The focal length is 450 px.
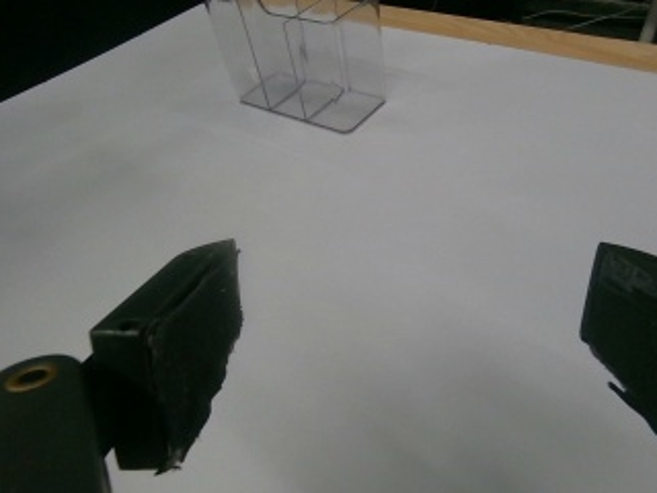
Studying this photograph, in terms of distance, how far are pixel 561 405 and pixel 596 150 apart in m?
0.189

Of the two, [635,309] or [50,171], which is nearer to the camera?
[635,309]

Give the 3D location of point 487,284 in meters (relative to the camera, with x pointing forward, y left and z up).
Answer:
(0.235, -0.086, -0.021)

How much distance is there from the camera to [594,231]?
0.804 feet

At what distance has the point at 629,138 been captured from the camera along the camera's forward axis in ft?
0.960

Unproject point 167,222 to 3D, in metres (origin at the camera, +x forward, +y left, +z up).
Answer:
(0.313, 0.109, 0.016)

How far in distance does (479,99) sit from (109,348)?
0.352 m

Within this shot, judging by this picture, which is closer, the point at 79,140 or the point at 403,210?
the point at 403,210

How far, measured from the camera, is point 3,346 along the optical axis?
26.5 centimetres

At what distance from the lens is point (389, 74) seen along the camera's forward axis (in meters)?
0.402

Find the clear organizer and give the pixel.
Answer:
[296, 50]

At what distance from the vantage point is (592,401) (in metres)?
0.185

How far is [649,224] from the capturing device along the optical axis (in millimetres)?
241

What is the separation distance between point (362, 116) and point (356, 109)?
0.035 ft

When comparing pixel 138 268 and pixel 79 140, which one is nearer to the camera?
pixel 138 268

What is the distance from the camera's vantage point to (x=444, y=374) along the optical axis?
20.6 cm

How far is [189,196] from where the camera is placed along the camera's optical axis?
33.0 cm

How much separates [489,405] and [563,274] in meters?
0.087
